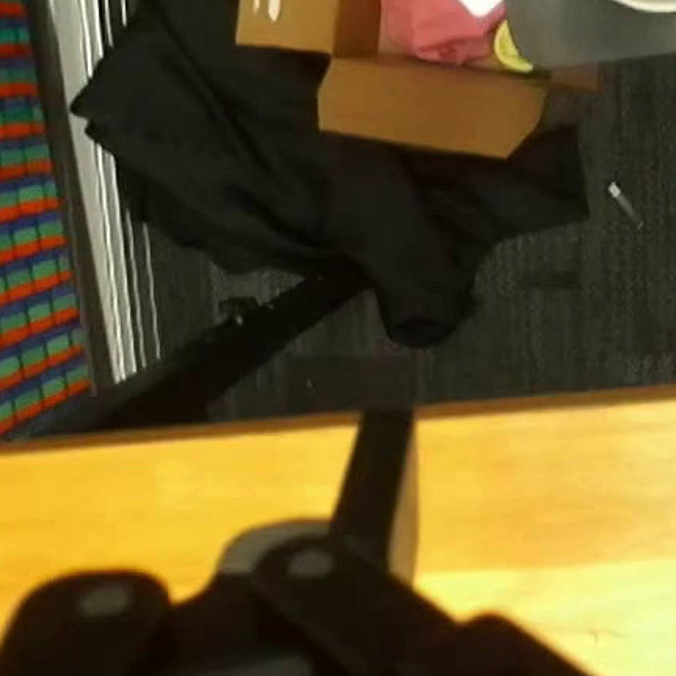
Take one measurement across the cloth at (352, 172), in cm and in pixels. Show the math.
Physical size ≈ 48.3 cm
Opposite edges: (119, 35), (487, 251)
Size in pixels = √((487 − 119)² + (251 − 35)²) = 427 px
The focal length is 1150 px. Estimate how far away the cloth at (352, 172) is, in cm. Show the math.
Distance = focal length × physical size ÷ size in pixels = 1150 × 48.3 ÷ 427 = 130.1 cm
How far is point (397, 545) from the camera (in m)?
0.131
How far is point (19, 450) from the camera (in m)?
0.521
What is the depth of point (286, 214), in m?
1.329
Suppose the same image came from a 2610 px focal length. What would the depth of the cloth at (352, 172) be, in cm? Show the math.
Distance = focal length × physical size ÷ size in pixels = 2610 × 48.3 ÷ 427 = 295.2 cm
